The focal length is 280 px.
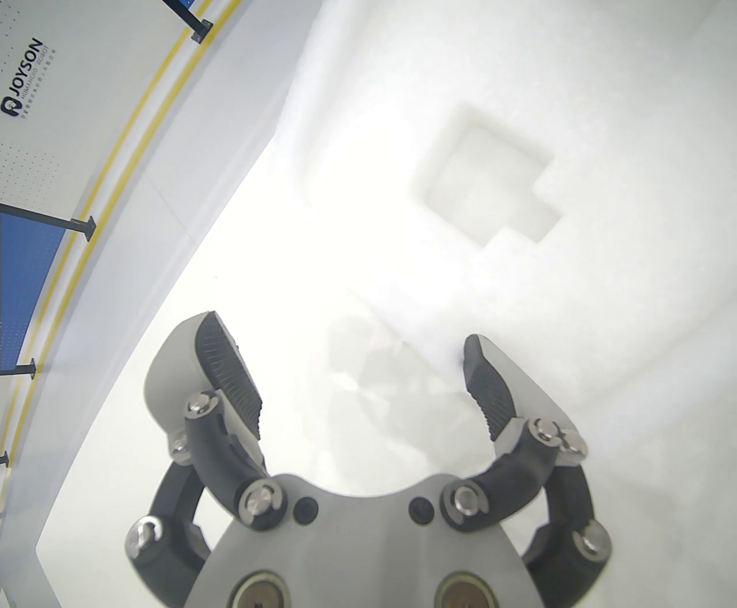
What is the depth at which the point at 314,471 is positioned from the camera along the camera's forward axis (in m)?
0.184

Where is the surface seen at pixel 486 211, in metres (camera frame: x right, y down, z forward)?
(0.060, -0.050, 0.131)

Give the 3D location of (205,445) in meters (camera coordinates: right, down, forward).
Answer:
(-0.039, 0.033, 0.067)

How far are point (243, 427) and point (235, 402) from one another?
0.012 m

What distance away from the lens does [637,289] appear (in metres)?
0.106

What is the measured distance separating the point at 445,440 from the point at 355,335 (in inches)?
3.14

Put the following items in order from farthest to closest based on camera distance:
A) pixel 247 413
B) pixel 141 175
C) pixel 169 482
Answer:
pixel 141 175 > pixel 247 413 > pixel 169 482

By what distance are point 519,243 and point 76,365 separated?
8.414 ft

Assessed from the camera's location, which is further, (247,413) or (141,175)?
(141,175)

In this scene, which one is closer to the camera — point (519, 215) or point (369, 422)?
point (519, 215)

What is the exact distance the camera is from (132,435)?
0.258 metres

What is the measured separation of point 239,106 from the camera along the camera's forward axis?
4.108 feet

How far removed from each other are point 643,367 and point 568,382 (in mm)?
29

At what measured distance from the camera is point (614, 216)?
10.8cm

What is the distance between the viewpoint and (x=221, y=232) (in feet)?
0.722

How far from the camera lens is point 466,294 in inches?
5.20

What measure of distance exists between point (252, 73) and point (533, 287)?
1.692m

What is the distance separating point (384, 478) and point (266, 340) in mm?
122

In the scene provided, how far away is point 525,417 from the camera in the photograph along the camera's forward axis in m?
0.079

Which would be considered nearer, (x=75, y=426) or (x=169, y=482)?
(x=169, y=482)

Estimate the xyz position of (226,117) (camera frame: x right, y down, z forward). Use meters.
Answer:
(-0.656, -0.957, 1.278)

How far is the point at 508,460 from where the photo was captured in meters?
0.068

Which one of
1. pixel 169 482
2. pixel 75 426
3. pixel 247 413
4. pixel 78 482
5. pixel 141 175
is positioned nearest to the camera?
pixel 169 482
